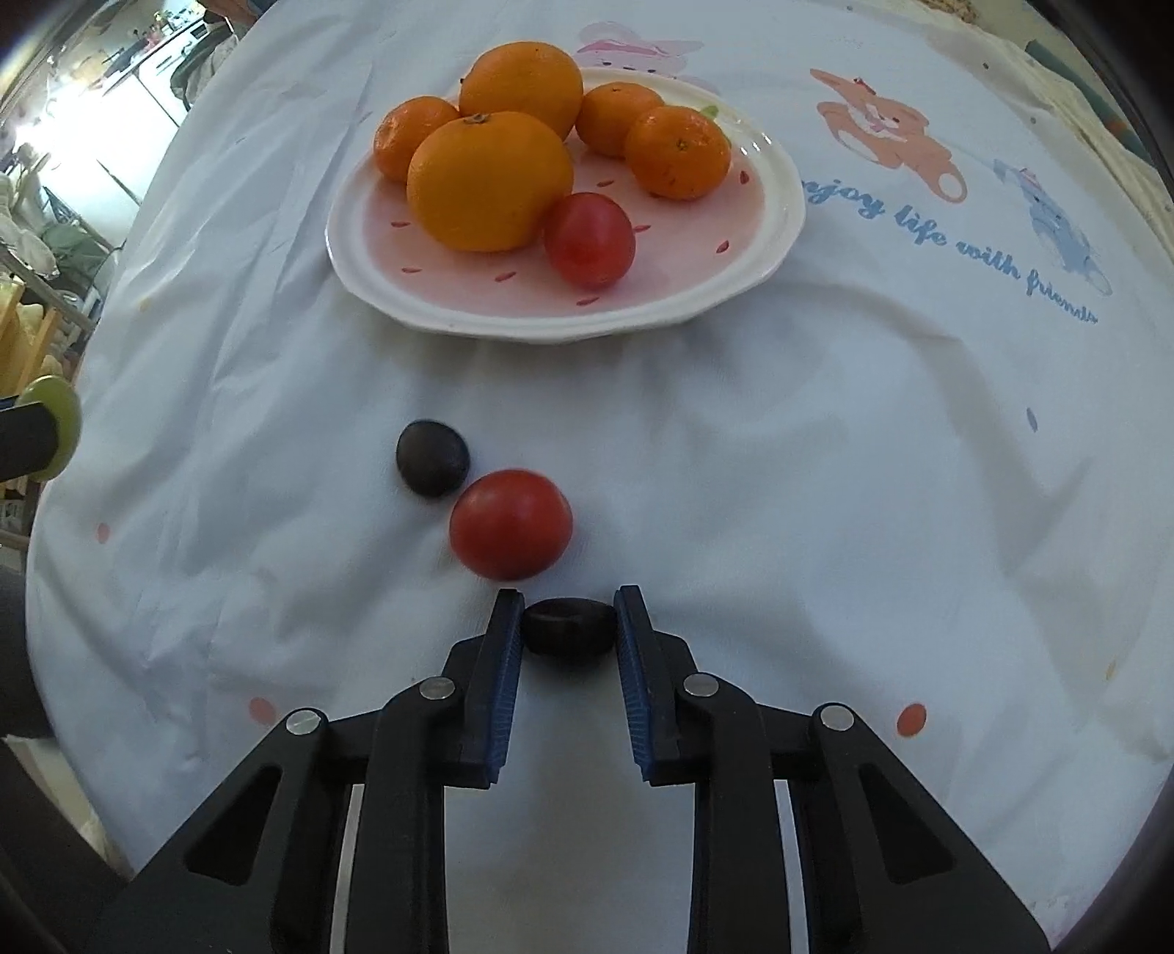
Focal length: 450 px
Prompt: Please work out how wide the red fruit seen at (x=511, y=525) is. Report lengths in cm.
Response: 3.2 cm or so.

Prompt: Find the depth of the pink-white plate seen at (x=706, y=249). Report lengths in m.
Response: Depth: 0.148 m.

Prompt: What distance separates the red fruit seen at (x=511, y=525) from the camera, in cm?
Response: Its depth is about 11.2 cm.

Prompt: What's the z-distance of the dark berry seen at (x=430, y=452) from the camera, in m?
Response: That's 0.126 m.

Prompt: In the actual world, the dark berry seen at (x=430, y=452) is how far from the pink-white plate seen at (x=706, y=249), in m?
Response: Just about 0.124 m.

